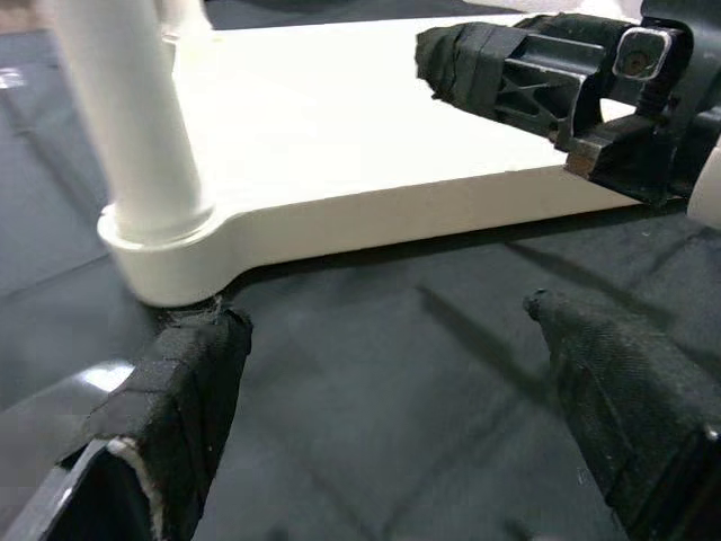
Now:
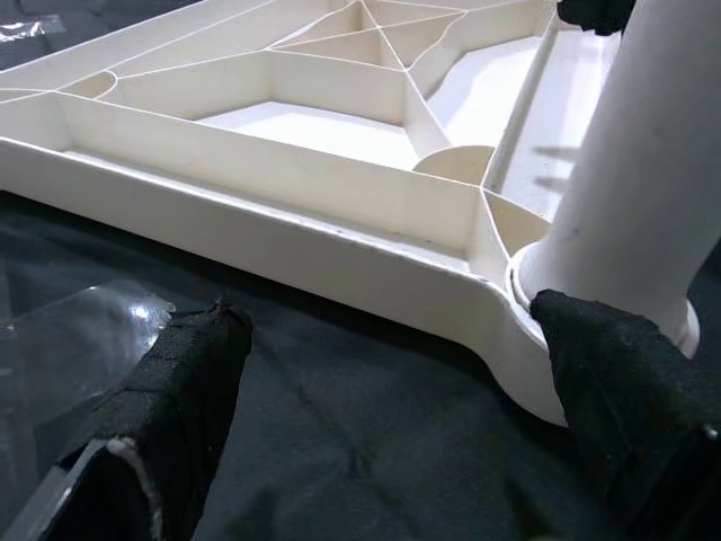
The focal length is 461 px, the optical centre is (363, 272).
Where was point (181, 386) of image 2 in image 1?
on the gripper
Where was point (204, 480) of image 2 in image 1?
on the gripper
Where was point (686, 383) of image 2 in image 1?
on the gripper
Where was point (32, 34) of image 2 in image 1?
out of view
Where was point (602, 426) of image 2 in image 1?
on the gripper
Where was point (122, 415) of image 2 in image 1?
on the gripper
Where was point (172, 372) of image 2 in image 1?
on the gripper
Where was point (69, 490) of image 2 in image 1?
on the gripper
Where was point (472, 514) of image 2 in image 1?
out of view
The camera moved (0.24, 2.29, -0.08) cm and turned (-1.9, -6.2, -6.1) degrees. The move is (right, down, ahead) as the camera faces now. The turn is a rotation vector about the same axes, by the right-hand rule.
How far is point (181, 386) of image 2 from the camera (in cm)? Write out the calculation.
Match in image 1: it moves with the camera, so can't triangulate
Depth ≈ 6.8 cm
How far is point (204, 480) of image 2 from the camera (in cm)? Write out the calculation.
Match in image 1: it moves with the camera, so can't triangulate
Depth ≈ 7.5 cm
